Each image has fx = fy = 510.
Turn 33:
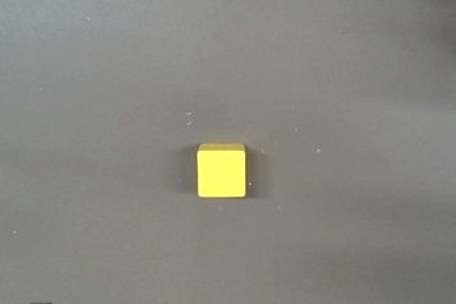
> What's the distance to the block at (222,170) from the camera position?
52.4 cm.
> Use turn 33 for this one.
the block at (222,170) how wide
5.1 cm.
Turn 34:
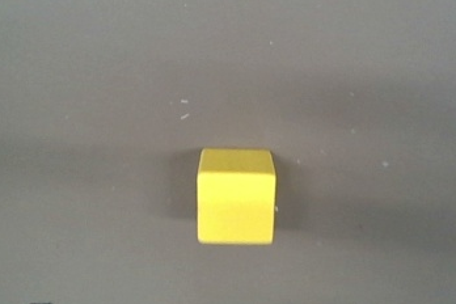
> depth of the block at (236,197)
32.2 cm.
